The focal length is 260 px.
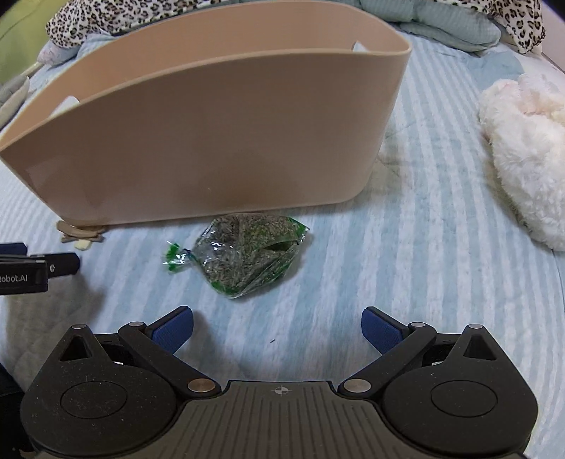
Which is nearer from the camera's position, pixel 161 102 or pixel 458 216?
pixel 161 102

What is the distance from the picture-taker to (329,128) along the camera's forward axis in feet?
0.385

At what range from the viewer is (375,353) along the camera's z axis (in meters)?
0.142

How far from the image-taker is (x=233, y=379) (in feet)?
0.454

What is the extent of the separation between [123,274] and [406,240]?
0.208 metres

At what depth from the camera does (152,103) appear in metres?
0.091

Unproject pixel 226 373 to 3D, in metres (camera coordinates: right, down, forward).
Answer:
(-0.033, 0.073, 0.140)

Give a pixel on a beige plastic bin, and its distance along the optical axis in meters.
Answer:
(219, 148), 0.123 meters

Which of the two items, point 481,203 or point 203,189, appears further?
point 481,203

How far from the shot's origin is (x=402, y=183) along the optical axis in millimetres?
197

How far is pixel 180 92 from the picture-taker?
89mm

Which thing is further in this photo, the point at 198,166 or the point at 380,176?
the point at 380,176

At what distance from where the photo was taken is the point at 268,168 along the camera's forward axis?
14.1 centimetres

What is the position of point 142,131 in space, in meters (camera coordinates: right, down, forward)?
(-0.067, -0.056, 0.104)

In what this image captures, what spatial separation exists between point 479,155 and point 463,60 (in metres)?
0.396

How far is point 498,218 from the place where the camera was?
0.177m

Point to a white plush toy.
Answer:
(526, 151)

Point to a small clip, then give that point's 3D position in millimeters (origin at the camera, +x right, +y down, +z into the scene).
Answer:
(79, 234), at (-176, -11, 179)

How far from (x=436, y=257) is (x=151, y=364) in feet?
0.599

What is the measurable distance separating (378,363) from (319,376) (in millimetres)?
82
